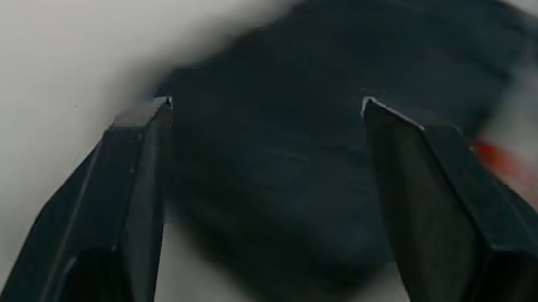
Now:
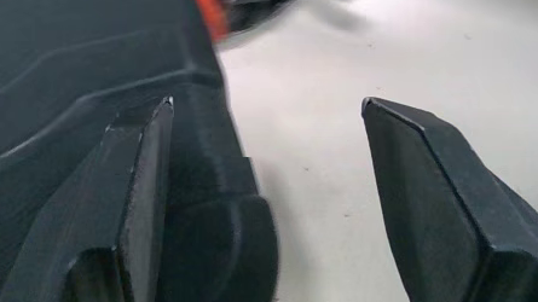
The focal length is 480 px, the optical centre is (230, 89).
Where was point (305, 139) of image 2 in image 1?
hidden
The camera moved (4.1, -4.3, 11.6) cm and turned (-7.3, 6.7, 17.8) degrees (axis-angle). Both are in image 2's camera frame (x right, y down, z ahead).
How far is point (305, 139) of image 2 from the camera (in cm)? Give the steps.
Match in image 1: hidden, so can't triangulate
Depth ≈ 15.9 cm
